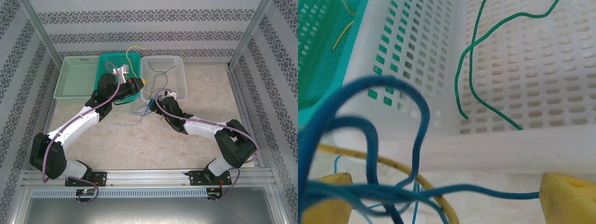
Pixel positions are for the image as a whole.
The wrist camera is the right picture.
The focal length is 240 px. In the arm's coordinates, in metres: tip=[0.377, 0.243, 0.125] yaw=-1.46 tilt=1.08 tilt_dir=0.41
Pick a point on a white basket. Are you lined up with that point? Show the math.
White basket: pixel (566, 147)
Going straight down, the gripper lands at: (447, 184)
Offset right in the picture ≈ 0.044 m
Offset up in the picture ≈ 0.009 m
Picture right, in the arm's axes = (cos(yaw), sin(yaw)) = (cos(-1.46), sin(-1.46)) = (0.111, -0.994)
Picture up, in the arm's axes = (-sin(yaw), cos(yaw)) = (0.994, 0.111)
Move = offset right × picture right + offset up × picture up = 0.044 × (0.111, -0.994) + 0.009 × (0.994, 0.111) = (0.014, -0.043) m
Target = tip + move = (0.377, 0.243) + (0.014, -0.043) = (0.391, 0.200) m
Distance to move = √(0.014² + (-0.043)²) = 0.045 m
Lined up (within 0.02 m)? 0.045 ≥ 0.02, so no
